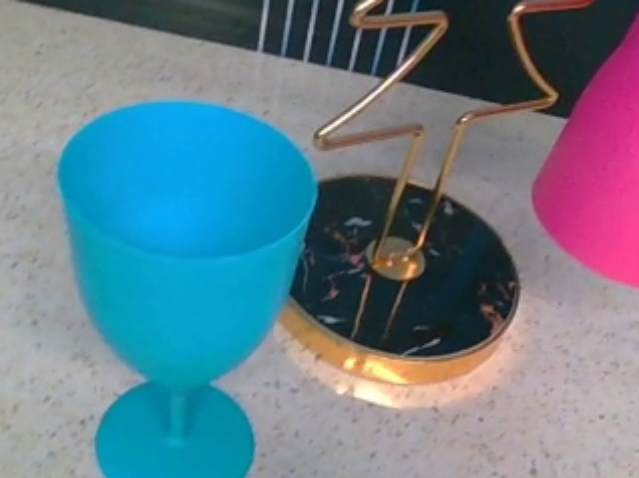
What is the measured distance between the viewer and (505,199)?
563 mm

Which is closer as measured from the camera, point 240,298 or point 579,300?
point 240,298

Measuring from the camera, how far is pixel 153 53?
2.030 ft

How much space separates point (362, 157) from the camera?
56.7 cm

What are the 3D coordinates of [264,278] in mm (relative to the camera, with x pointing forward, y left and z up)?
(254, 18, -13)

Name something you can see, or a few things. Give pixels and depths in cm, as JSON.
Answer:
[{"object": "blue goblet", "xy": [187, 235], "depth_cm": 30.6}]

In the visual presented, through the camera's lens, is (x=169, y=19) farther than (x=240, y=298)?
Yes

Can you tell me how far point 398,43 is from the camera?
63.2 centimetres

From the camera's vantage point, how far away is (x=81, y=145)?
270mm

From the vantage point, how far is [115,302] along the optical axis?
10.08 inches

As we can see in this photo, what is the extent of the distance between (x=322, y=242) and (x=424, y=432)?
12.9 centimetres

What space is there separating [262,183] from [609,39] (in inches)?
16.83

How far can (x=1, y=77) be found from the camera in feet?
1.850

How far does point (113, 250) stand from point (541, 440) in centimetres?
27.4

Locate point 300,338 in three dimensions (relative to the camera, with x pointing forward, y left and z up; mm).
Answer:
(431, 10, -55)

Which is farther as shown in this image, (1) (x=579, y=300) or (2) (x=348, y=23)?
(2) (x=348, y=23)

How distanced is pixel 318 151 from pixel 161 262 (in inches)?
13.43

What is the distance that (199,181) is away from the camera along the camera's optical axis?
0.989ft
